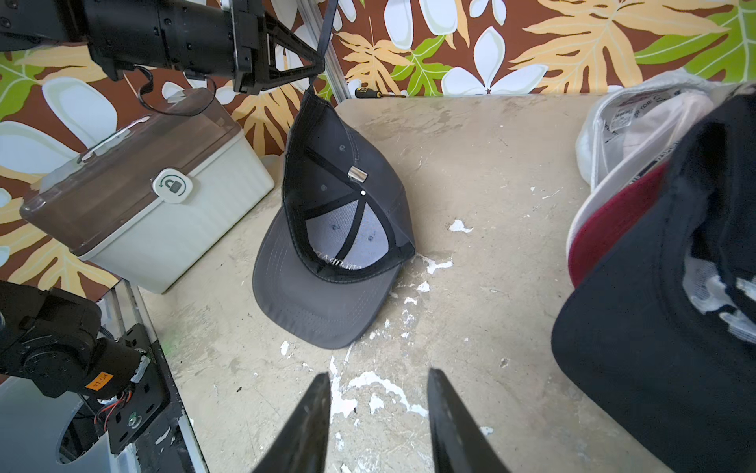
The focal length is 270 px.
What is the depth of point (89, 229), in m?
0.408
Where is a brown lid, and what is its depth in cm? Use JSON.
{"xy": [88, 198], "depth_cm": 39.9}
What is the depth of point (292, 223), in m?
0.341
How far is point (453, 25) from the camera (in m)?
0.545
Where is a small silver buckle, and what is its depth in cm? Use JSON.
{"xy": [358, 174], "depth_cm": 33.3}
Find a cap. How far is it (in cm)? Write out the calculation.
Position in the image: (337, 247)
Opposite edges: (281, 208), (414, 243)
Size in pixels = sqrt((414 - 281)^2 + (243 - 208)^2) = 138 px
Physical size: about 17.6 cm
Distance = focal length * physical size / size in pixels = 270 * 17.6 / 138 = 34.4 cm
